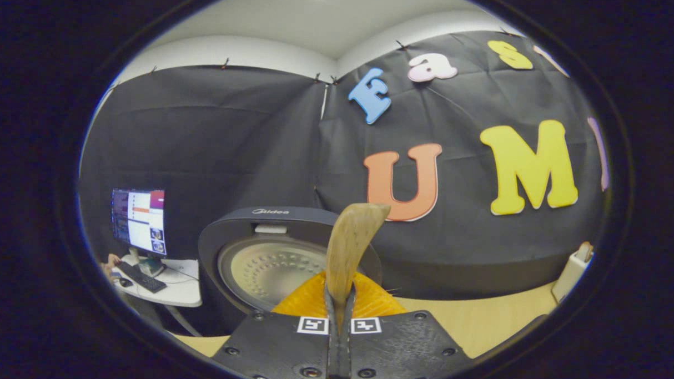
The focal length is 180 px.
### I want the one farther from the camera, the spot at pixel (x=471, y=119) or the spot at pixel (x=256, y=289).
The spot at pixel (x=471, y=119), I'd say.

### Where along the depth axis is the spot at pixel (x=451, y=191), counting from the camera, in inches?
Approximately 20.3 inches.

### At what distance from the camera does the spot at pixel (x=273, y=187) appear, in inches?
34.1 inches, roughly.

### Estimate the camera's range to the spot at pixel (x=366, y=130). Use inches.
About 31.9 inches.

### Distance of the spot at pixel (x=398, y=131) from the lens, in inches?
27.1 inches or so.

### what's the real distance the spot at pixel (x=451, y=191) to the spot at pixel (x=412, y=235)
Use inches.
About 8.8 inches apart.

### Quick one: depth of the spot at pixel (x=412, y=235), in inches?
23.4 inches from the camera.

